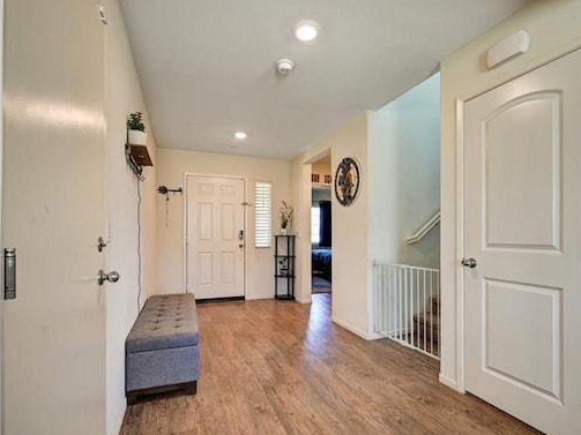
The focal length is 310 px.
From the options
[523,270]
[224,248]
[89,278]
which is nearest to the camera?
[89,278]

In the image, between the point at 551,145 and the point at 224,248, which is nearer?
the point at 551,145

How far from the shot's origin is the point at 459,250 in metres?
2.09

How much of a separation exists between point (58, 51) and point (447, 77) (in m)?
2.30

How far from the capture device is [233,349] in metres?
2.94

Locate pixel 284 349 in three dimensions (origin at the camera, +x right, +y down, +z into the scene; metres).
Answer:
(-0.05, 1.25, 2.93)

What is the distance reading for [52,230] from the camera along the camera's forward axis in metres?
0.83

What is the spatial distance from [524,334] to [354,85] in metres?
2.18

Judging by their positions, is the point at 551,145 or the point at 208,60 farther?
the point at 208,60

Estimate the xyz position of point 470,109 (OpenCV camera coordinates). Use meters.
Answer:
(1.20, -0.72, 2.04)

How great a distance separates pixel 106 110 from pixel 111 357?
1.21 metres

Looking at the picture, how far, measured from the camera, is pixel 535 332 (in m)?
1.66

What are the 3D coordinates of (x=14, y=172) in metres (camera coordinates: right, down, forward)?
(-0.55, -0.09, 0.65)

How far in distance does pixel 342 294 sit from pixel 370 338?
0.64 metres

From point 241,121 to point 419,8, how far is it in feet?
7.29

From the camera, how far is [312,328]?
3.57 m

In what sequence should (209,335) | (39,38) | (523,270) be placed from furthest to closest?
(209,335) → (523,270) → (39,38)

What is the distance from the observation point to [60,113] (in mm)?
889

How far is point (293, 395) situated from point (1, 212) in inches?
78.9

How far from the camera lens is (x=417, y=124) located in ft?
11.3

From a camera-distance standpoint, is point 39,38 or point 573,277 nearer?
point 39,38

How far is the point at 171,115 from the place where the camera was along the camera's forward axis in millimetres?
3439

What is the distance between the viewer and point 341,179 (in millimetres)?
3732
